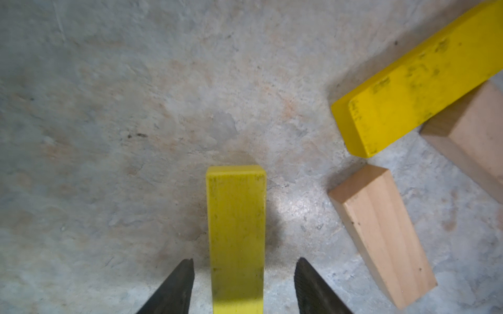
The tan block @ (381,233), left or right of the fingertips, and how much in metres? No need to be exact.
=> Right 0.08 m.
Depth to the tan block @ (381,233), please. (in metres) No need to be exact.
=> 0.10 m.
